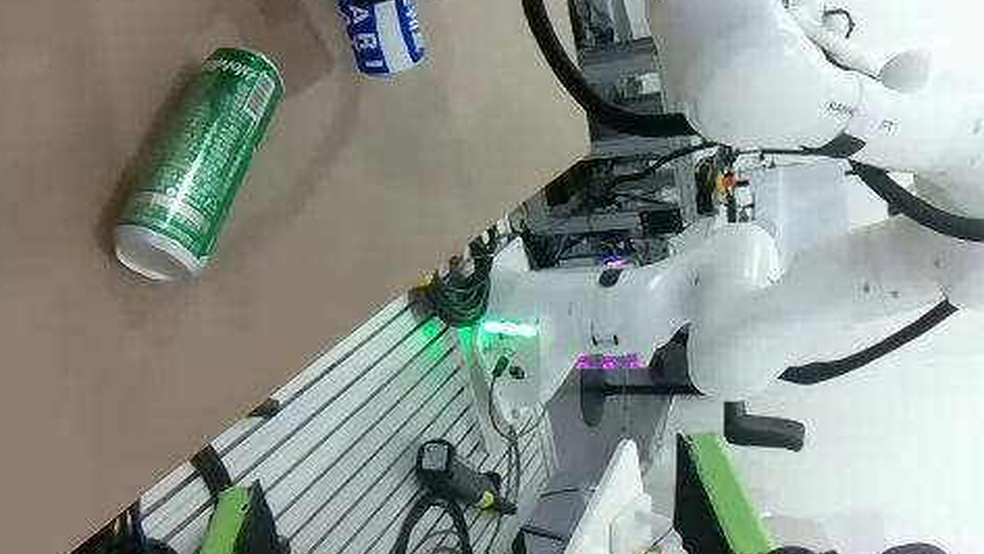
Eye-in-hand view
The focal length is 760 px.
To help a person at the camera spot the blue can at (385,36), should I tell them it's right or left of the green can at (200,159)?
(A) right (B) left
A
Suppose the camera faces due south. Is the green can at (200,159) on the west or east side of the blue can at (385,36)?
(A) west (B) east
B
